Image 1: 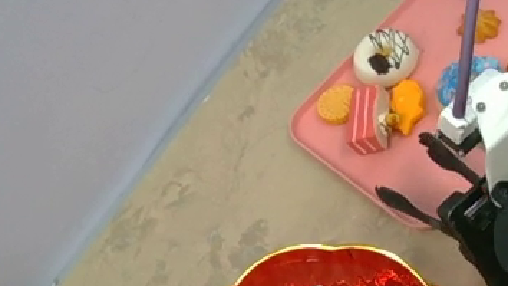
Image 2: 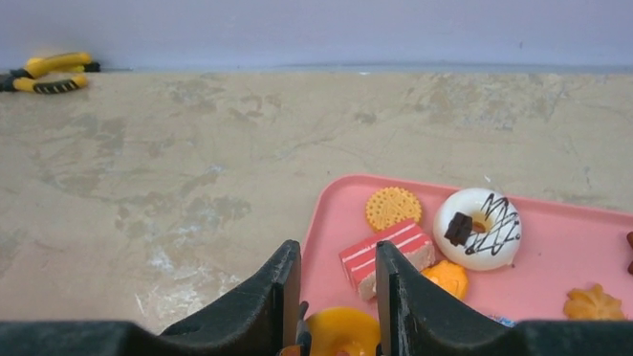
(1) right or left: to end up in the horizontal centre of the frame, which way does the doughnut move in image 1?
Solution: left
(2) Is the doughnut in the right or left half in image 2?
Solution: right
